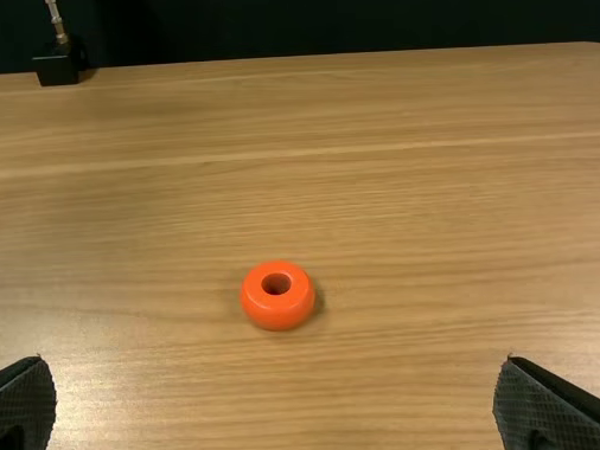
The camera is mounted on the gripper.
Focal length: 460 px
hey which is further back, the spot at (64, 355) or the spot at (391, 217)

spot at (391, 217)

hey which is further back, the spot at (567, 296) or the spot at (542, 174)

spot at (542, 174)

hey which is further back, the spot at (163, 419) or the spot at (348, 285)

spot at (348, 285)

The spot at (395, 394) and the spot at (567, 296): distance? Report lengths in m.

0.132

